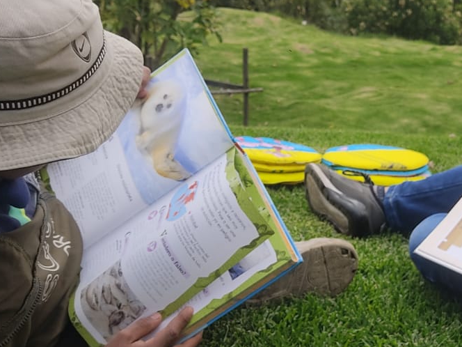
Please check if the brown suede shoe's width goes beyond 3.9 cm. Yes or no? yes
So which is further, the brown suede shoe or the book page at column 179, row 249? the brown suede shoe
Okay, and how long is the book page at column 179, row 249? 27.1 cm
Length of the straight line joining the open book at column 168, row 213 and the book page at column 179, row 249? 7.6 cm
